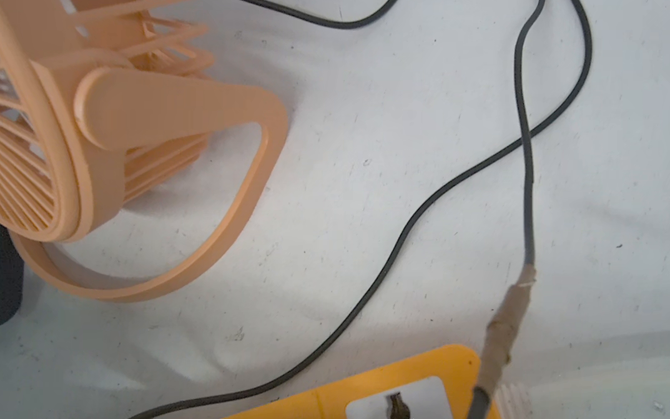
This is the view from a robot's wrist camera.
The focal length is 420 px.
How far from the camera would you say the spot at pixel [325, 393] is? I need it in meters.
approximately 0.146 meters
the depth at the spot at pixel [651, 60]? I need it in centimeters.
approximately 19.3 centimeters
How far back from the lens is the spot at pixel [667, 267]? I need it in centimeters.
approximately 16.2 centimeters
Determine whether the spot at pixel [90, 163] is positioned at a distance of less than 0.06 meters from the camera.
no
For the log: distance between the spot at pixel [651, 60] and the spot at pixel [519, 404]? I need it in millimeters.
approximately 160 millimeters
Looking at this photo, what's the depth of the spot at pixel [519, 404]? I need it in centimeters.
approximately 15.4 centimeters
